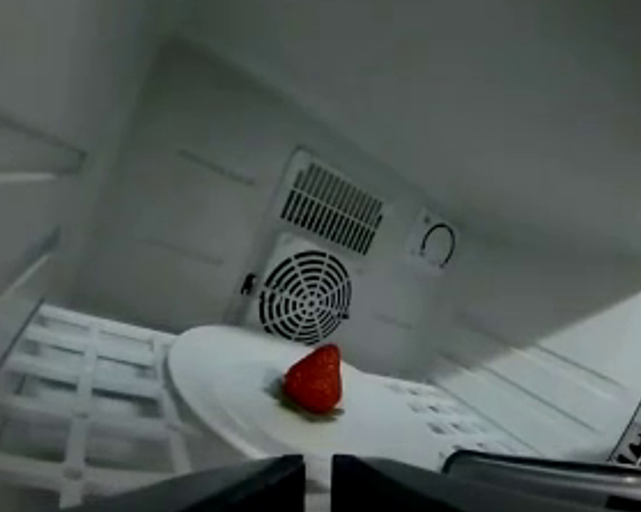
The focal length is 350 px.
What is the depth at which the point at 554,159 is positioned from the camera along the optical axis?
170 millimetres

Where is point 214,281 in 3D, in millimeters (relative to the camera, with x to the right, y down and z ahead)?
(-73, 17, 234)

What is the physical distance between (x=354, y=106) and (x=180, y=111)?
11.0 centimetres

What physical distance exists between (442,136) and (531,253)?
0.169 m

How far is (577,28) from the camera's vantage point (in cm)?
9.0

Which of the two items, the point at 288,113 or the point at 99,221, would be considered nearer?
the point at 99,221

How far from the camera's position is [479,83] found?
0.477 feet

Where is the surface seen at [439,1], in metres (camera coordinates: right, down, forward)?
(0.042, -0.093, 0.109)

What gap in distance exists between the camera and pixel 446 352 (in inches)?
13.30

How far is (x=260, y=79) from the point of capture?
0.708ft

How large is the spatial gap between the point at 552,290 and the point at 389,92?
0.223 m

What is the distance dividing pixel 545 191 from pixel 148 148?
0.255 m

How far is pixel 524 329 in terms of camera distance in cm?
28.3

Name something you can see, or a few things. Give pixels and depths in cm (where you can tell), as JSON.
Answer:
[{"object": "single red strawberry", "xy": [313, 377]}, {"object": "white plate", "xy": [237, 386]}, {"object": "fan grille", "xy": [304, 295], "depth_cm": 26.2}, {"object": "open white fridge", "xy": [159, 5]}]

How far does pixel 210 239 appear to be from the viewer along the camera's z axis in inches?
8.94

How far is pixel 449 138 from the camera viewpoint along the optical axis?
0.208 m

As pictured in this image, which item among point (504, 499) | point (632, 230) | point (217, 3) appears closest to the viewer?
point (504, 499)

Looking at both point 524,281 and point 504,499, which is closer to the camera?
point 504,499
